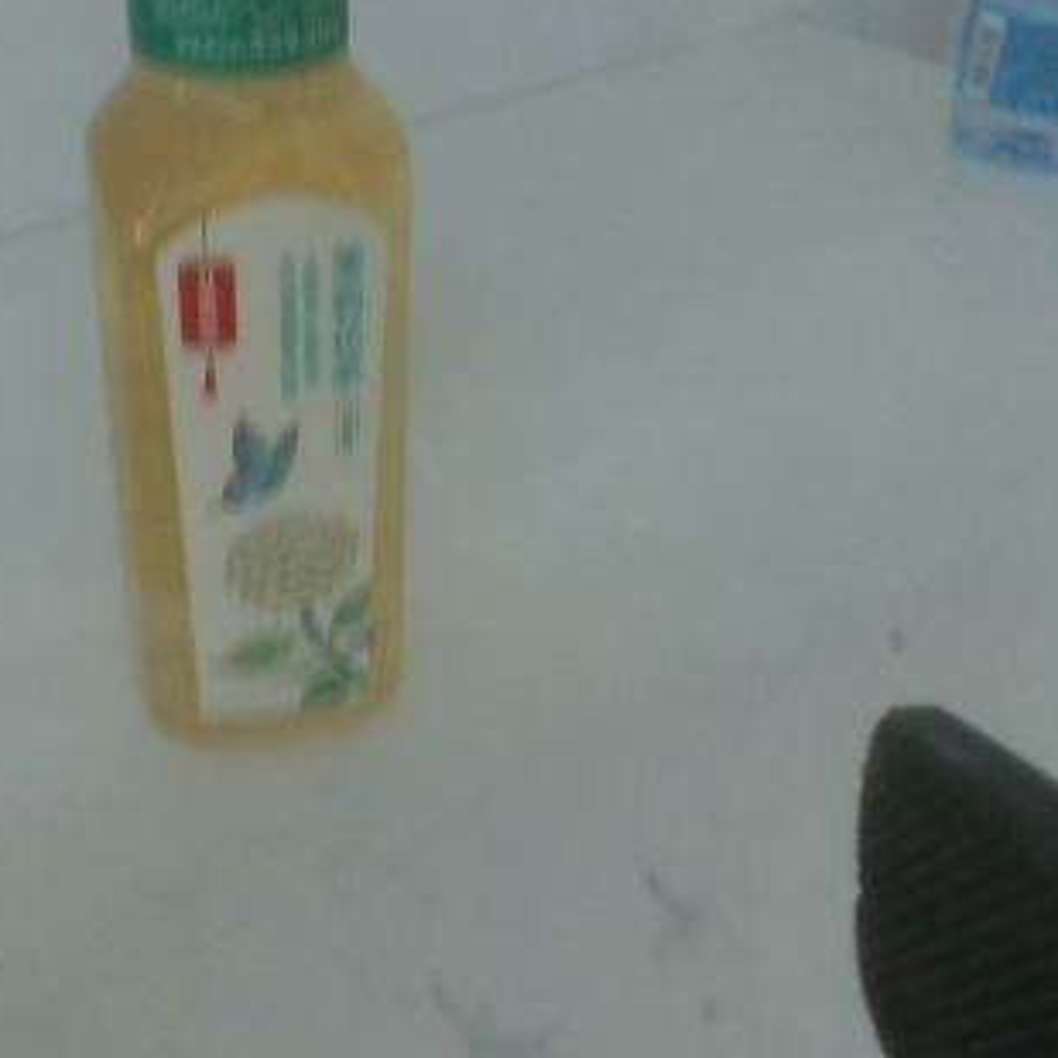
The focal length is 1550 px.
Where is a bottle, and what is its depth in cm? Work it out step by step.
Position in the image: (244, 135)
Edges: (99, 287), (406, 267)
Span in the image = √((406 - 99)² + (287 - 267)²) = 308 px
Actual span ≈ 5.7 cm
Depth = focal length × actual span / span in the image = 1550 × 5.7 / 308 = 28.7 cm
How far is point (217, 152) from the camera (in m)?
0.269
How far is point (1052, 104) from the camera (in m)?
0.596
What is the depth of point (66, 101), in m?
0.569
